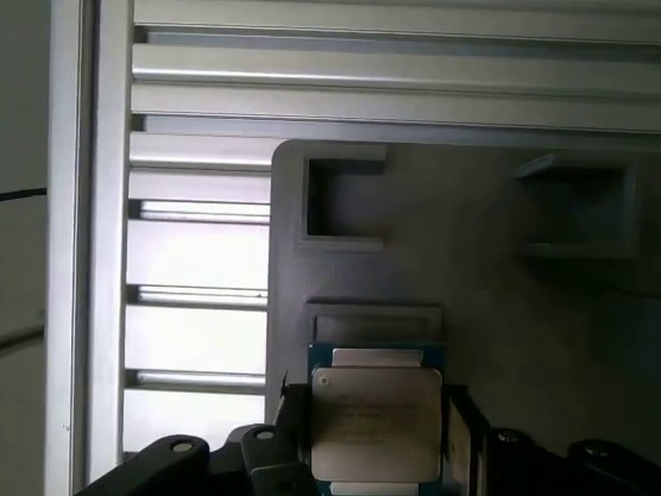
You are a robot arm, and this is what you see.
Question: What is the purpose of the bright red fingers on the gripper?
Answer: The gripper's fingers are black, not red.

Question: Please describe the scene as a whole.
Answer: A black gripper at the bottom of the view has a processor with a metallic lid and blue edges between its fingers. Beneath it lies a dark grey plate with raised, bracket-shaped features. The plate rests on a silver, slatted metal surface, part of which is brightly lit on the left.

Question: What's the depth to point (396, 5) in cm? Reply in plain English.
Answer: Somewhere near 21.4 centimeters.

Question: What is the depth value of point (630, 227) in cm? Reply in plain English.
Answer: Looks like 16.8 centimeters.

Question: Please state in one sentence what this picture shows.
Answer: The picture shows a computer processor between the black fingers of a gripper, above a dark grey fixture resting on a slatted metal surface.

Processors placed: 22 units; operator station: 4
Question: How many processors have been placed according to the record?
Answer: 22 units

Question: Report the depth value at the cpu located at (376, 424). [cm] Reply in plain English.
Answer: The depth is 15.2 centimeters.

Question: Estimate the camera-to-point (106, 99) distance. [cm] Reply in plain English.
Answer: It's roughly 21.8 centimeters from the lens.

